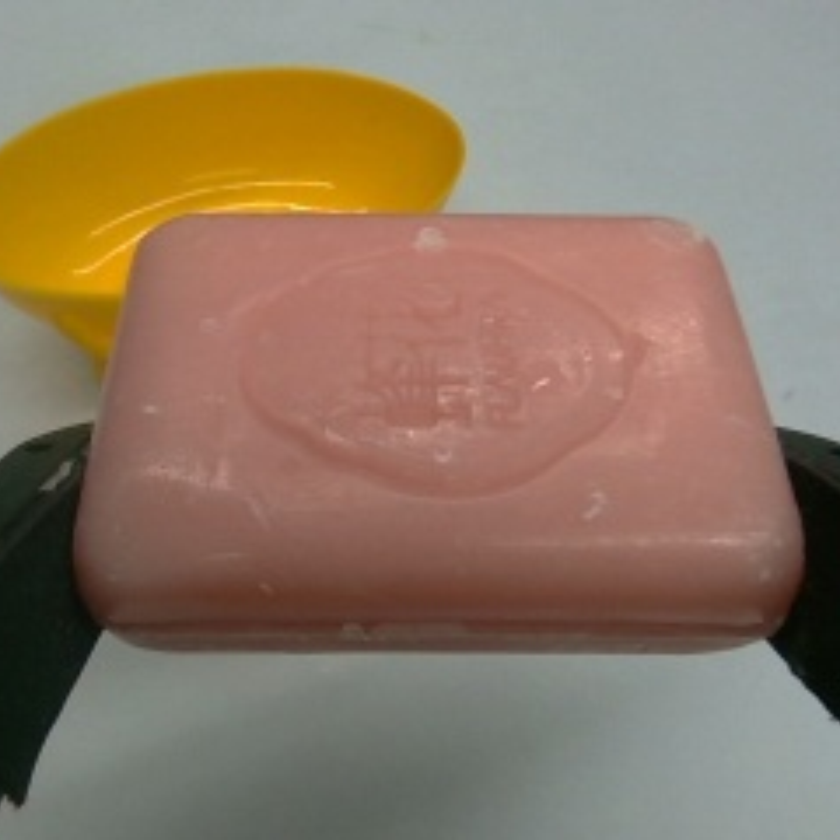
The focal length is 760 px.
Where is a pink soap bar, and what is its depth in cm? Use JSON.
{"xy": [439, 456], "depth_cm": 7.6}
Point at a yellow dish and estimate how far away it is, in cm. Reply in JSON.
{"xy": [267, 138], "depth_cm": 21.4}
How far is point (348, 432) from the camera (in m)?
0.077
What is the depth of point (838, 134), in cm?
30.6
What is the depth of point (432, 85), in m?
0.301
